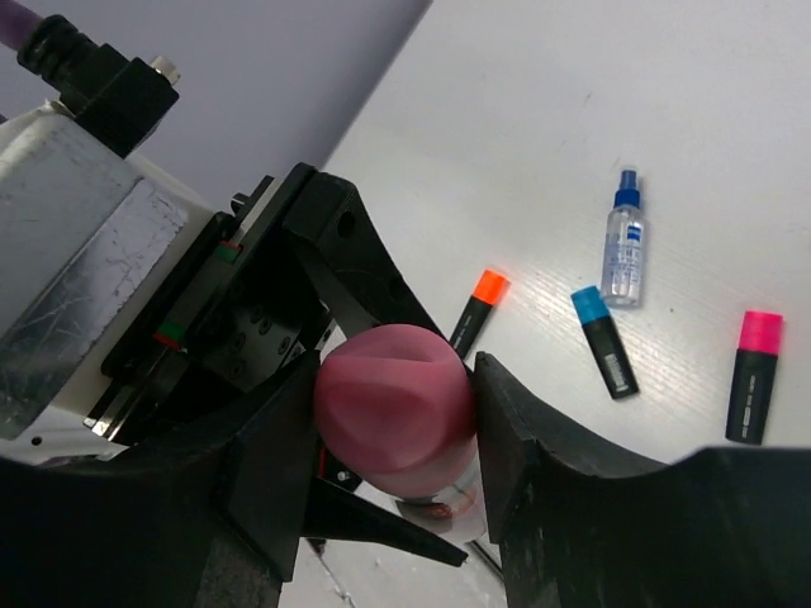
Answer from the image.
<question>how wide would u say the bottle seen at (621, 290) is
1. 32 mm
2. 65 mm</question>
<answer>1</answer>
<question>Okay, the orange-capped highlighter seen at (491, 288) versus the bottle seen at (621, 290): which one's closer to the camera?
1. the orange-capped highlighter
2. the bottle</question>
<answer>2</answer>
<question>What is the real-world size of the bottle seen at (621, 290) at its longest?
1. 130 mm
2. 63 mm</question>
<answer>1</answer>
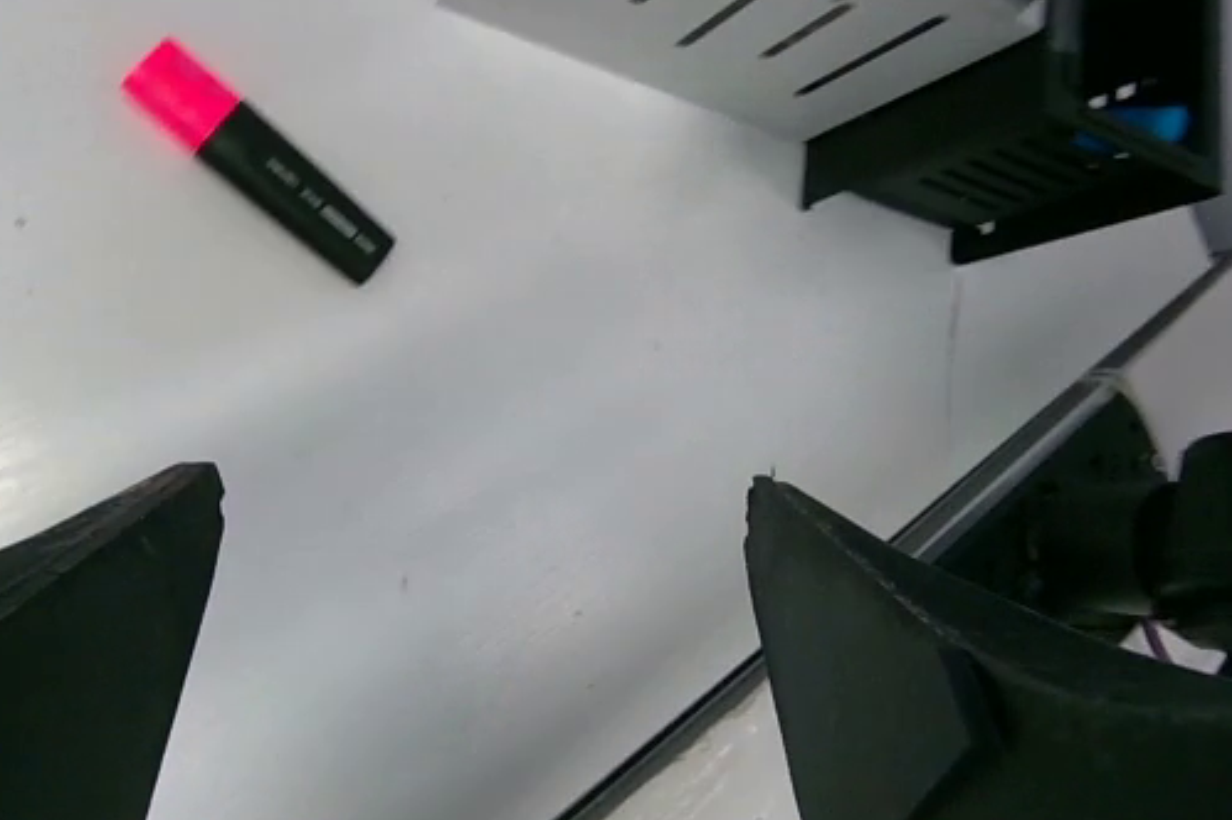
<question>how wide would u say the pink-capped highlighter seen at (174, 87) is
1. 6 mm
2. 24 mm
3. 12 mm
4. 50 mm</question>
<answer>2</answer>
<question>What is the real-world size of the pink-capped highlighter seen at (174, 87) at its longest?
1. 103 mm
2. 214 mm
3. 149 mm
4. 307 mm</question>
<answer>1</answer>
